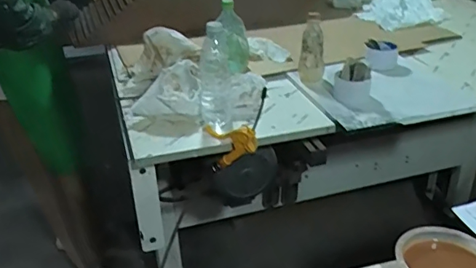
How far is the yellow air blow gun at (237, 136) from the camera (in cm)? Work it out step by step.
Opposite edges: (265, 87), (212, 172)
Physical size: about 20.2 cm
Size in the image = sqrt((265 - 212)^2 + (172 - 87)^2) = 100 px
Focal length: about 490 px
Depth = focal length * physical size / size in the image = 490 * 20.2 / 100 = 99.0 cm
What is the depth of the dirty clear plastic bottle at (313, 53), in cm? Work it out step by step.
Opposite edges: (311, 12), (311, 85)
Physical size: about 18.2 cm
Size in the image = 85 - 12 = 73 px
Depth = focal length * physical size / size in the image = 490 * 18.2 / 73 = 122.2 cm
